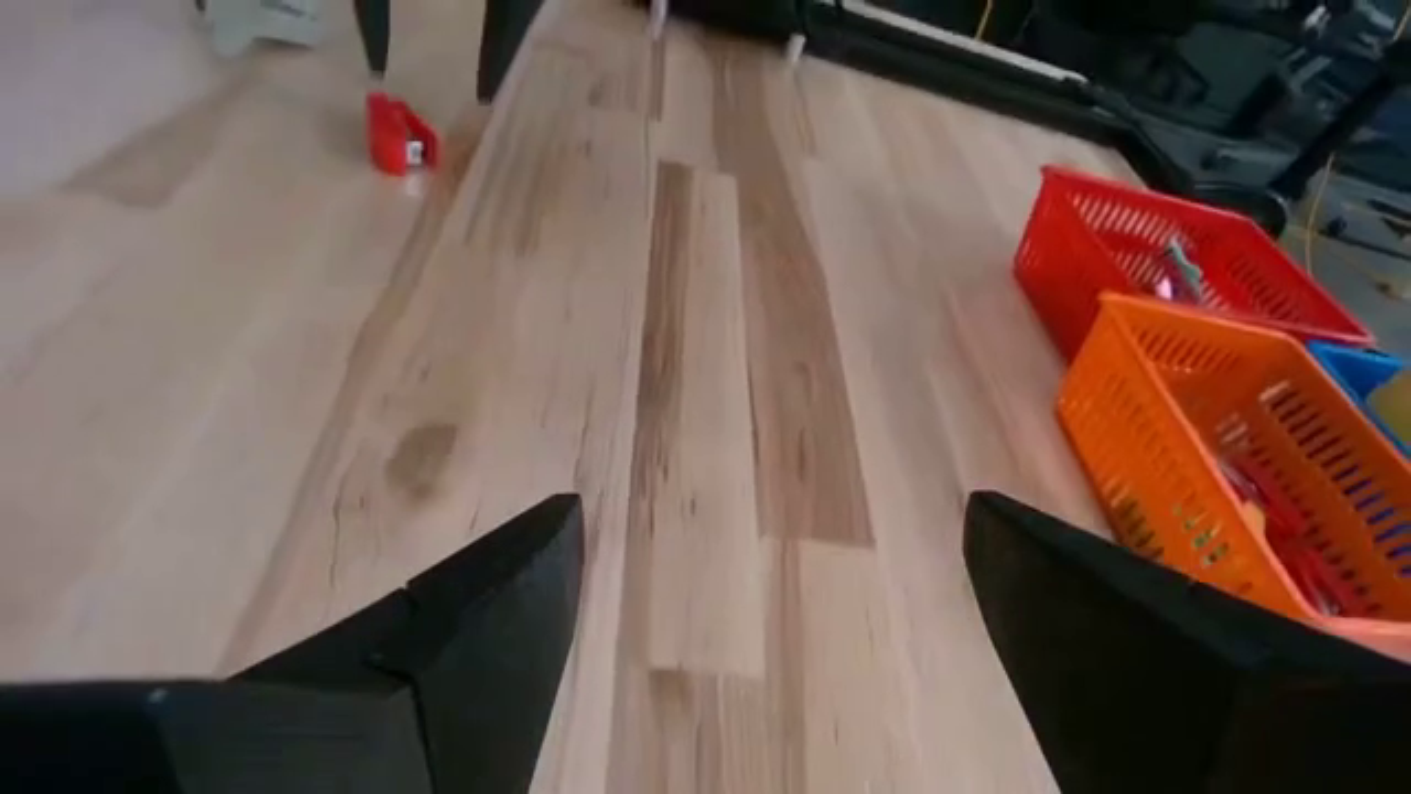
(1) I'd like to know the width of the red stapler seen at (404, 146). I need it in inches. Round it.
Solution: The width of the red stapler seen at (404, 146) is 1 inch.
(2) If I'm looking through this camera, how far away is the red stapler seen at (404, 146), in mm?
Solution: Relative to the camera, the red stapler seen at (404, 146) sits at a depth of 306 millimeters.
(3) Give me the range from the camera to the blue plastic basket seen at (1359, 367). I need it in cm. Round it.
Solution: Seen from the camera, the blue plastic basket seen at (1359, 367) lies at a depth of 34 centimeters.
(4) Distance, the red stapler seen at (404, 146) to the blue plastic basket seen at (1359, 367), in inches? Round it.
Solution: As the crow flies, the red stapler seen at (404, 146) to the blue plastic basket seen at (1359, 367) is 18 inches.
